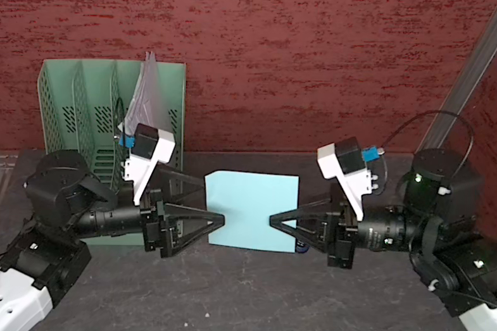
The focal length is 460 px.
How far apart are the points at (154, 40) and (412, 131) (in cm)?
72.5
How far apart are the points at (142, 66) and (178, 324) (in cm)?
55.0
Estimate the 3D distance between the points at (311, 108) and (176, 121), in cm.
34.4
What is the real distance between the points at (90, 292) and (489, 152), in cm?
92.8
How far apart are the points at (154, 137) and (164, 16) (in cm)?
53.9
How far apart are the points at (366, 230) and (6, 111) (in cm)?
95.5
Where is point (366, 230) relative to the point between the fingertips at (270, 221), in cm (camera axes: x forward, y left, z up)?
-5.2, -10.4, -0.8
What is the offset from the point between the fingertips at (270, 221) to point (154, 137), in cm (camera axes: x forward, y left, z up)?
-6.5, 14.6, 10.1
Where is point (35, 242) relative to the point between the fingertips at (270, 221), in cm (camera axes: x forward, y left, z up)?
-5.3, 28.6, -2.3
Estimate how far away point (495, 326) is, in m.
0.447
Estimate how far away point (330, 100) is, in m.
1.142
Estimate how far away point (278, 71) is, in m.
1.072
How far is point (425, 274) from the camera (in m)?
0.500
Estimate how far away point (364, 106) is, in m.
1.150
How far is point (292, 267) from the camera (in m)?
1.021
